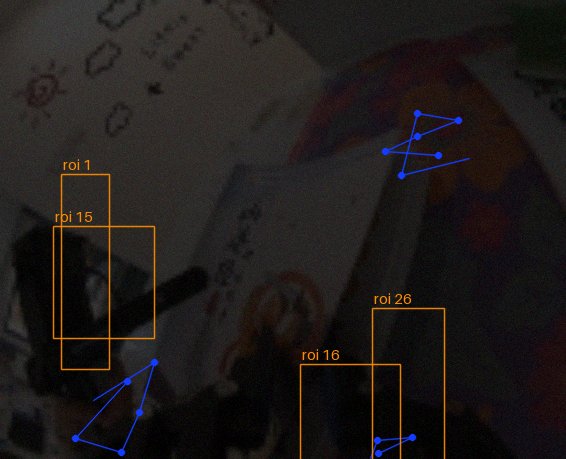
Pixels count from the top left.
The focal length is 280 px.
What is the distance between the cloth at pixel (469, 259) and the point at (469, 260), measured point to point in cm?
0.1 centimetres
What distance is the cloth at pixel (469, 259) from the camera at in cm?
It's roughly 10.8 centimetres from the lens.
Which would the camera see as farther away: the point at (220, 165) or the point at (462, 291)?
The point at (220, 165) is the more distant one.
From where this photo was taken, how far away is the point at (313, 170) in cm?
Estimated at 18.7 centimetres.
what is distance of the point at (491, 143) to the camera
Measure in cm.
Looks like 12.5 centimetres.
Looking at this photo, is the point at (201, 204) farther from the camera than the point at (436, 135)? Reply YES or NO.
YES
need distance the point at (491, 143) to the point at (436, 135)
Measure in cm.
About 4.2 centimetres apart.
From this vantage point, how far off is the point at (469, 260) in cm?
It's roughly 10.8 centimetres from the lens.
